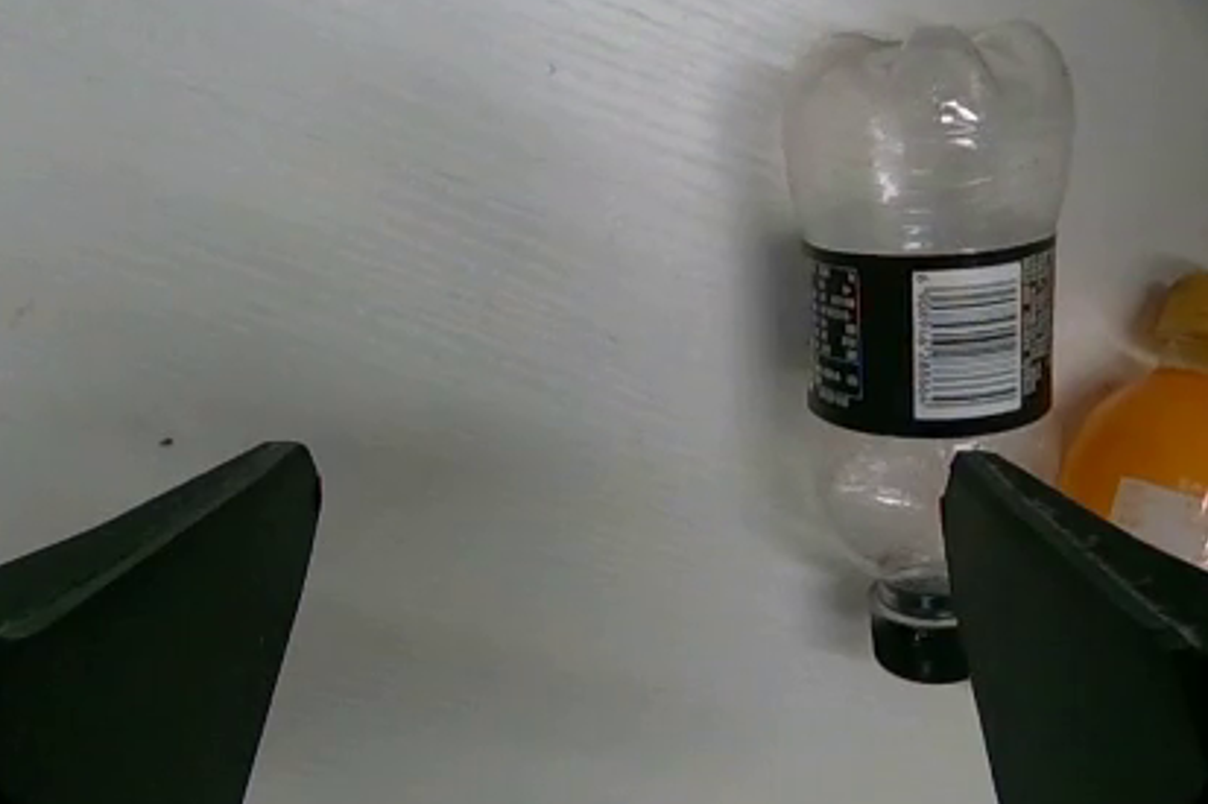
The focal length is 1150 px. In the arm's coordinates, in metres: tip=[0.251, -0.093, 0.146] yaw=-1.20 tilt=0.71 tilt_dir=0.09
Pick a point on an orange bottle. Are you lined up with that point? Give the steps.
Orange bottle: pixel (1203, 457)
Spot straight below the gripper: (516, 300)
Error right in the image ≈ 0.155 m
Error up in the image ≈ -0.035 m
Image right, in the arm's axes = (cos(yaw), sin(yaw)) = (cos(-1.20), sin(-1.20)) = (0.362, -0.932)
Image up, in the arm's axes = (-sin(yaw), cos(yaw)) = (0.932, 0.362)
Move = error right * image right + error up * image up = 0.155 * (0.362, -0.932) + (-0.035) * (0.932, 0.362) = (0.023, -0.157) m
Goal = tip + move = (0.251, -0.093) + (0.023, -0.157) = (0.274, -0.250) m
Length of the move = sqrt(0.023^2 + (-0.157)^2) = 0.159 m
Lined up (within 0.02 m)? 0.159 >= 0.02, so no
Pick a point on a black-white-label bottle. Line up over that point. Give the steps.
Black-white-label bottle: pixel (928, 328)
Spot straight below the gripper: (516, 300)
Error right in the image ≈ 0.079 m
Error up in the image ≈ 0.002 m
Image right, in the arm's axes = (cos(yaw), sin(yaw)) = (cos(-1.20), sin(-1.20)) = (0.362, -0.932)
Image up, in the arm's axes = (-sin(yaw), cos(yaw)) = (0.932, 0.362)
Move = error right * image right + error up * image up = 0.079 * (0.362, -0.932) + 0.002 * (0.932, 0.362) = (0.030, -0.073) m
Goal = tip + move = (0.251, -0.093) + (0.030, -0.073) = (0.281, -0.166) m
Length of the move = sqrt(0.030^2 + (-0.073)^2) = 0.079 m
Lined up to begin with (within 0.02 m)? 0.079 >= 0.02, so no
